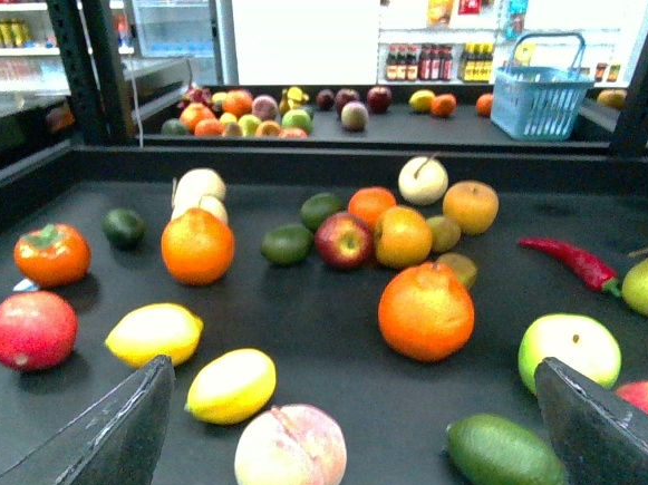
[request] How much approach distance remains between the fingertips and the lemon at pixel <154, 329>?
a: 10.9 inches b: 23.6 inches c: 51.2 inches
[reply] a: 10.9 inches
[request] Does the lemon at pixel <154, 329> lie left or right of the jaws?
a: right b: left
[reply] b: left
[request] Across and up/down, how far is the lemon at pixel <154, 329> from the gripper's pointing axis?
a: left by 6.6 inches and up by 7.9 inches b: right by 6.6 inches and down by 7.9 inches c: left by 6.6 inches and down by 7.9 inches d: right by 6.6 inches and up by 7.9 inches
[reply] c: left by 6.6 inches and down by 7.9 inches
